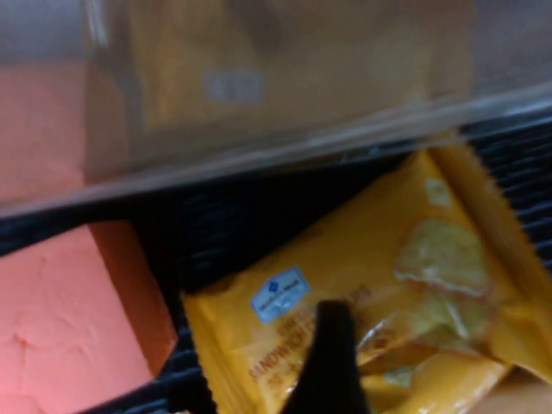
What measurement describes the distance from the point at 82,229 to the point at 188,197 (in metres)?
0.040

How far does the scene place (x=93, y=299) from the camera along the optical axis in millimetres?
111

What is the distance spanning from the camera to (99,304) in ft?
0.364

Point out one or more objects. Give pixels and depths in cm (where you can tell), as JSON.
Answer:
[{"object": "taped box wall", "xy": [260, 96]}, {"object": "orange block", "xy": [60, 320], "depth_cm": 11.0}, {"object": "small yellow sandwich-cracker packet", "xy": [388, 285]}]

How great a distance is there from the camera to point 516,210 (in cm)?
15.1

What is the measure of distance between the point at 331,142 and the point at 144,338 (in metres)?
0.073

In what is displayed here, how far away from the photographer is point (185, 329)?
0.476 feet

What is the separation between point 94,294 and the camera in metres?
0.111

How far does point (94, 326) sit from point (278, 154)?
2.66 inches

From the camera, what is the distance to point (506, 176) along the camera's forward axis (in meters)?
0.151

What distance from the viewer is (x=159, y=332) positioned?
12.9 centimetres

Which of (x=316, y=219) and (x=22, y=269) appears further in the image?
(x=316, y=219)

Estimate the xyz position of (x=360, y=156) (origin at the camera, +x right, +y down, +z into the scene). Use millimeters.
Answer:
(25, -17, 149)

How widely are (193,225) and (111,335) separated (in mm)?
44

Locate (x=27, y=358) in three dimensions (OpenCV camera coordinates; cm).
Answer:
(-5.1, 3.0, 11.0)

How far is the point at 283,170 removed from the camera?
0.148 m

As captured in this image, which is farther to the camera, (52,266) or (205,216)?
(205,216)
